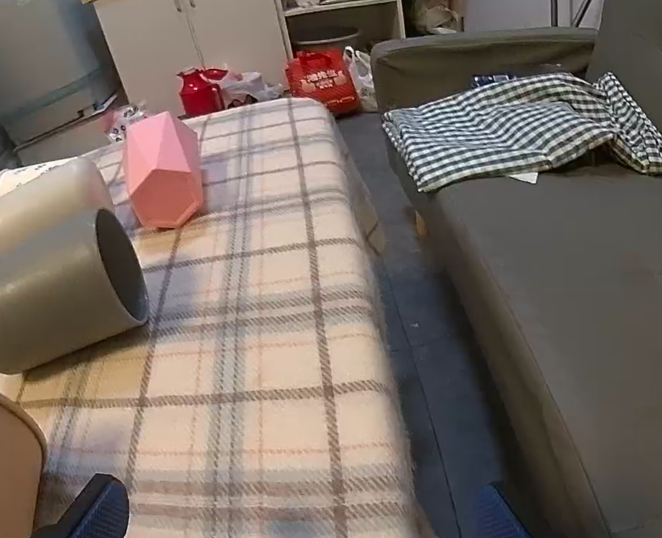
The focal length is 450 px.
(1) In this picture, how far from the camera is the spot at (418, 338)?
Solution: 33.0 in.
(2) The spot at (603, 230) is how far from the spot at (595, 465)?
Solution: 14.4 in.
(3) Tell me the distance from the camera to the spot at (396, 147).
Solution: 33.1 in.
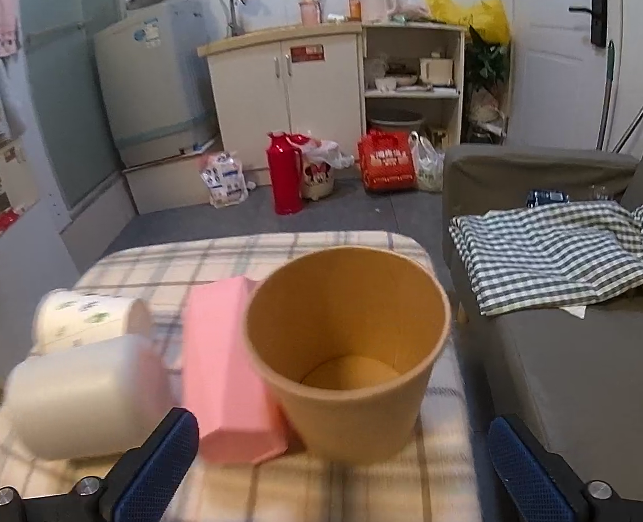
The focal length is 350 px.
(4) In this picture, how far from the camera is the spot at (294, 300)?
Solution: 7.1 in.
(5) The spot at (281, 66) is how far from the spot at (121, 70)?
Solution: 31.4 in.
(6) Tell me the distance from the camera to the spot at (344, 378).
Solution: 8.4 in.
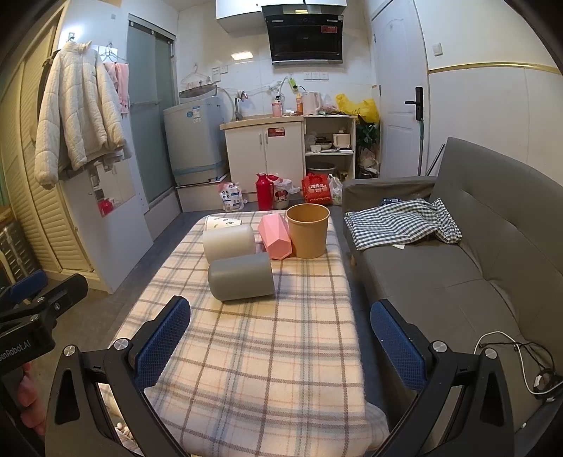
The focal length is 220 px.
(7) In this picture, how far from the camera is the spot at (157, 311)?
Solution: 13.1 in.
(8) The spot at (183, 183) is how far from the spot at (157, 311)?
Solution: 74.8 in.
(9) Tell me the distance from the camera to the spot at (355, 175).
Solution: 83.3 in.
